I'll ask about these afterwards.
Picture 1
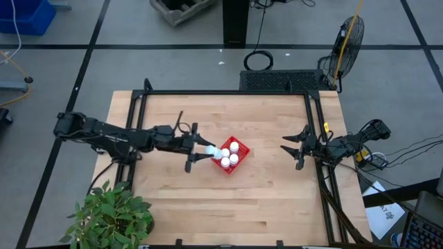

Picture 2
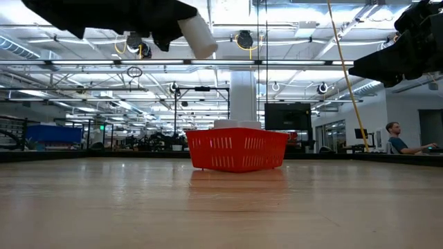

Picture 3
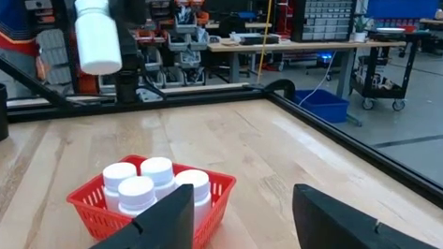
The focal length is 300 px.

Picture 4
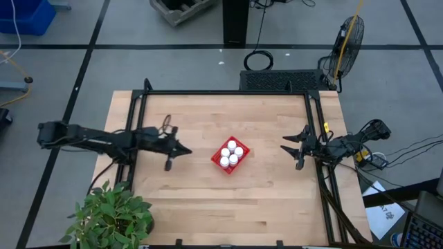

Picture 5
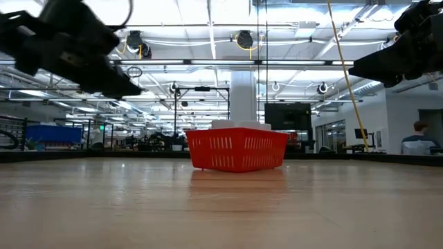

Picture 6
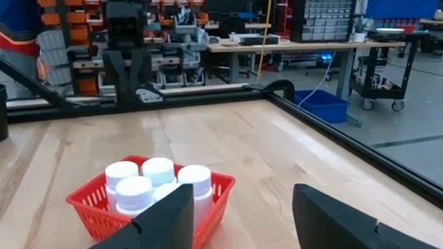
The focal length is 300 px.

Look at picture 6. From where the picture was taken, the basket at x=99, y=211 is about 0.9 feet away.
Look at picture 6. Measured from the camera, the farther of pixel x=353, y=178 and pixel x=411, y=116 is pixel x=411, y=116.
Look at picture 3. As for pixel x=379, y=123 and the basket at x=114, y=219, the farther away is pixel x=379, y=123.
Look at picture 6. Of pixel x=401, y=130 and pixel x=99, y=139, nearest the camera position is pixel x=99, y=139.
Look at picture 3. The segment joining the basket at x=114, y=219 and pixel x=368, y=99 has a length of 11.7 feet.
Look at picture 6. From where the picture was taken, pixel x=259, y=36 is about 8.2 feet away.
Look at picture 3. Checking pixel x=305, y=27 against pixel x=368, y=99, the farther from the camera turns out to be pixel x=368, y=99.
